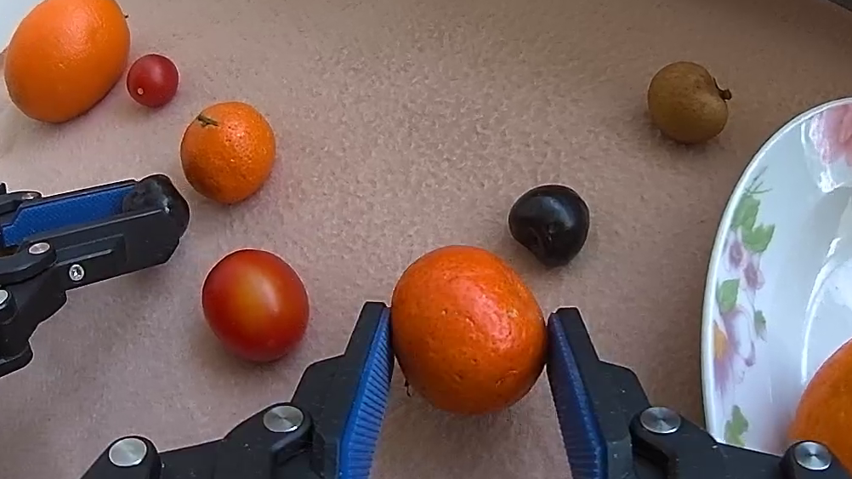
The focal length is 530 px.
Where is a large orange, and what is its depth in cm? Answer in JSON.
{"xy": [468, 327], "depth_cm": 10.7}
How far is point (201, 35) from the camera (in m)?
0.24
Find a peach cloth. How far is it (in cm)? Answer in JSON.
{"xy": [440, 48], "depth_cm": 21.3}
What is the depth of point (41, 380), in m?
0.14
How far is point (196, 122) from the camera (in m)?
0.17
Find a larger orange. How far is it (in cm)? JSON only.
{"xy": [71, 48], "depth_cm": 19.3}
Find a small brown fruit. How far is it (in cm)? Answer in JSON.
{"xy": [684, 97], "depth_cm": 16.2}
